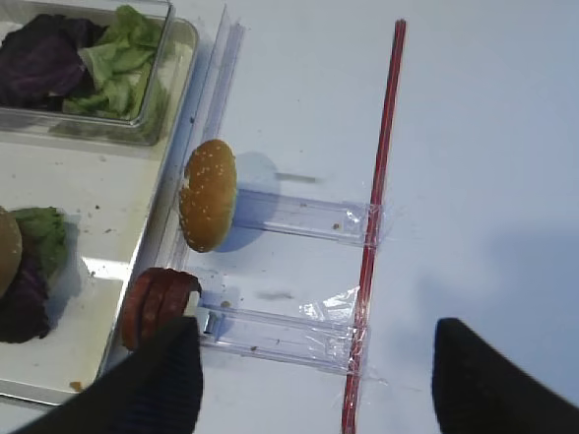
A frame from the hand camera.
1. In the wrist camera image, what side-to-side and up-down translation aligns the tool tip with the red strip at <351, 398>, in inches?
Right by 1.1 inches and down by 7.8 inches
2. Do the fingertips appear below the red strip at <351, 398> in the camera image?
No
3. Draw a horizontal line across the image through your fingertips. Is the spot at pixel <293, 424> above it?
No
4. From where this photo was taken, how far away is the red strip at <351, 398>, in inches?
15.1 inches
